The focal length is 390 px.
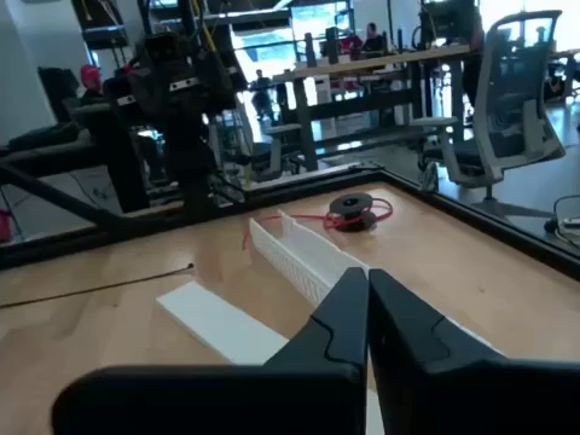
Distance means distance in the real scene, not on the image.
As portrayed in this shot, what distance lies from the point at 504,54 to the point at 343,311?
6.324 ft

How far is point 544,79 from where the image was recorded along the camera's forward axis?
1745 mm

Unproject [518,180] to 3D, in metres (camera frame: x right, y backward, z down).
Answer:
(1.693, -2.758, -0.273)

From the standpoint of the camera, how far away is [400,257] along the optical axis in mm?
490

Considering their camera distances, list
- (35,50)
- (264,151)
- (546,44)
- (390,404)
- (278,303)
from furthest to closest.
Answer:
(35,50), (264,151), (546,44), (278,303), (390,404)

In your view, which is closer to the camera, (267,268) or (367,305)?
(367,305)

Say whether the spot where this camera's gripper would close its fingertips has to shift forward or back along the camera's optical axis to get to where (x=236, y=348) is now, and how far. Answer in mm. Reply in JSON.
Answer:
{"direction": "forward", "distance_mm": 275}

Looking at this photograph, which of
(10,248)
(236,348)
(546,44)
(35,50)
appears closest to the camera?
(236,348)

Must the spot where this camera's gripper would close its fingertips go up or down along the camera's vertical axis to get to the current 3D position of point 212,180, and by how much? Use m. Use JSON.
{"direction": "up", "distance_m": 0.089}

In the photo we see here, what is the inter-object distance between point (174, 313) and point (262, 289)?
104 mm

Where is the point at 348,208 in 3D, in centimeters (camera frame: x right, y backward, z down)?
(8.9, -58.9, -1.4)

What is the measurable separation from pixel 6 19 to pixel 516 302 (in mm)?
4014

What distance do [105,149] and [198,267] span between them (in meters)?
0.665

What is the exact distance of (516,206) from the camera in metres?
2.291

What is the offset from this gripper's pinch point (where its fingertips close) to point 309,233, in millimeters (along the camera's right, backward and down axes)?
(7, -402, 2)

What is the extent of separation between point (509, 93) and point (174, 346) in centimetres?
185.3

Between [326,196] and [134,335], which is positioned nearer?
[134,335]

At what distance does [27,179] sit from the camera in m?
0.678

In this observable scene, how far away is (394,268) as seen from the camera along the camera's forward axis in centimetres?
46.8

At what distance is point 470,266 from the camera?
443 mm

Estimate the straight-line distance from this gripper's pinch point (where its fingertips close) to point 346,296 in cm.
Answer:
2.4

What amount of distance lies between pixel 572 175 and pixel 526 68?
56.11 inches

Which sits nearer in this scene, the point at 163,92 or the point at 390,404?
the point at 390,404

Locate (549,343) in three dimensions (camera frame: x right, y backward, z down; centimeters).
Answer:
(21.9, -31.1, 10.7)

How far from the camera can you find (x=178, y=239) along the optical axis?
2.234 ft

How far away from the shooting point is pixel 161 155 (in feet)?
2.639

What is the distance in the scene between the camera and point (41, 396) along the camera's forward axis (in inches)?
14.57
